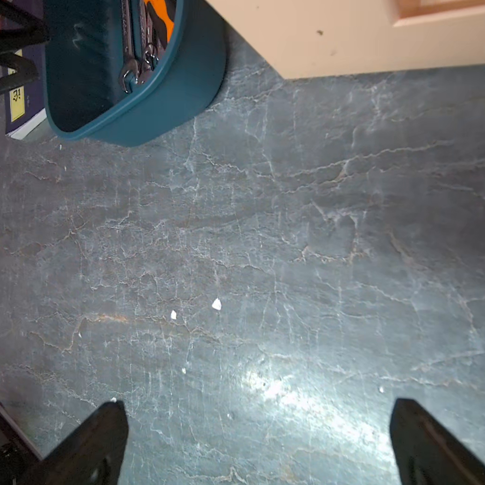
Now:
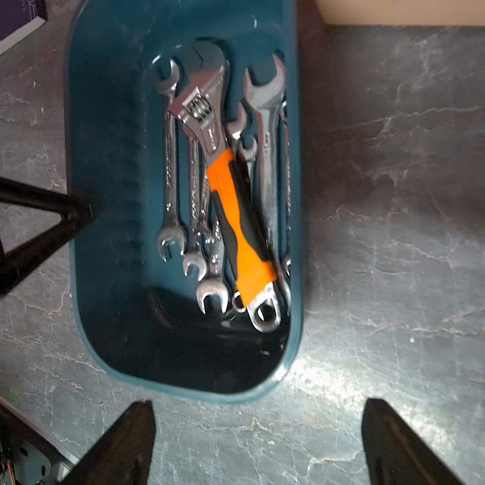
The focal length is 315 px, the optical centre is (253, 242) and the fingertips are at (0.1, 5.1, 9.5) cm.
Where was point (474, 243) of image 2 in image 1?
[437, 284]
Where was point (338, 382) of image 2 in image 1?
[311, 433]
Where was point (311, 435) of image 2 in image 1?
out of view
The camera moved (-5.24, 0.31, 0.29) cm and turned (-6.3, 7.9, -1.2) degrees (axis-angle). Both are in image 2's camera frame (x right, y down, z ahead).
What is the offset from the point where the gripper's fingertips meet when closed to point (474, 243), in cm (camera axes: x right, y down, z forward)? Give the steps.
In image 1: (437, 284)
Lens distortion: small
Without the rotation = (437, 284) rotated by (6.3, -7.9, 1.2) degrees = (381, 251)
Parallax in x = 381 - 474 = -93 px
Pixels from centre = 381 - 253 = 128 px
Depth = (focal length · move right - pixels from centre · move ahead) / parallax = (315 · (-5.24) - 128 · 0.29) / (-93) = (-1650.6 - 37.12) / (-93) = -1687.72 / (-93) = 18.1 cm
Right of the camera = (x - centre x) · depth / focal length = (474 - 253) · 18.1 / 315 = 12.7 cm
Down from the camera = (y - centre y) · depth / focal length = (243 - 242) · 18.1 / 315 = 0.1 cm
From the fingertips = (right, down, depth) - fingertips = (12.7, 0.1, 18.1) - (0.1, 5.1, 9.5) = (12.6, -5.0, 8.6) cm
Between the fingers? no
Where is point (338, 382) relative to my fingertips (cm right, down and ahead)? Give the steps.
In image 1: (311, 433)
Lens distortion: small
Without the rotation = (311, 433) rotated by (6.3, -7.9, 1.2) degrees = (262, 387)
Parallax in x = 262 - 338 = -76 px
Pixels from centre = 262 - 253 = 9 px
Depth = (focal length · move right - pixels from centre · move ahead) / parallax = (315 · (-5.24) - 9 · 0.29) / (-76) = (-1650.6 - 2.61) / (-76) = -1653.21 / (-76) = 21.8 cm
Right of the camera ≈ 5.9 cm
Down from the camera ≈ 8.9 cm
From the fingertips = (right, down, depth) - fingertips = (5.9, 8.9, 21.8) - (0.1, 5.1, 9.5) = (5.8, 3.8, 12.3) cm
Between the fingers? no
